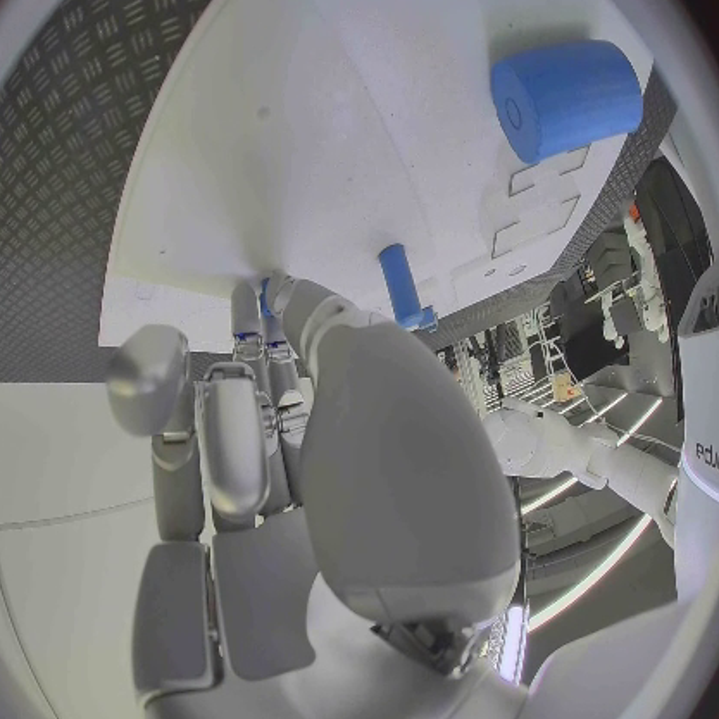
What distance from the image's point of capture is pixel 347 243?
0.398 feet

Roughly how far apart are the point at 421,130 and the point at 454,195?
0.163 feet

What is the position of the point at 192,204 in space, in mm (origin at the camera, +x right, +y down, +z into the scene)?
(-60, -47, 64)

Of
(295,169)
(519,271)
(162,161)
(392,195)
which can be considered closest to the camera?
(162,161)

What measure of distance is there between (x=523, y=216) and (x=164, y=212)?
0.644 ft

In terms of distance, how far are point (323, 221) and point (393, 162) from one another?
38 mm

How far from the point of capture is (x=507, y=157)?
0.310 feet

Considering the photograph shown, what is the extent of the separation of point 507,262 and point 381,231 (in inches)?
6.92

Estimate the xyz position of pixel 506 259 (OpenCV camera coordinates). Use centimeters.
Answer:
(14.9, -8.0, 20.3)

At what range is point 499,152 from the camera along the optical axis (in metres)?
0.09

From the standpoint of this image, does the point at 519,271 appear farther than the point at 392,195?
Yes

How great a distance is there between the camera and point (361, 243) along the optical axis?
0.408 ft

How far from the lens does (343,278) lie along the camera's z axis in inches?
5.97

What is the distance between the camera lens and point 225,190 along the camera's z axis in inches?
2.60

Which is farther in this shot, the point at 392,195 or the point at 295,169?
the point at 392,195

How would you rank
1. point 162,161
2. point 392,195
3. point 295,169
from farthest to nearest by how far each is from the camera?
point 392,195, point 295,169, point 162,161

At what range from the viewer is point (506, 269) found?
23.2cm

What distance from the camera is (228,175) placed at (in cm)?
6.2

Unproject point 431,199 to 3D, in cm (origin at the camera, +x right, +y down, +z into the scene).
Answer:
(4.2, -7.2, 11.8)

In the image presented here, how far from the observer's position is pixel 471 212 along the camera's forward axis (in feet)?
0.44

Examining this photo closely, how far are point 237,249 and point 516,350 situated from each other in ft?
8.89

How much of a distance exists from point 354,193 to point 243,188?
0.05 metres

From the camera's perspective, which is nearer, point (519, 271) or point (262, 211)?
point (262, 211)
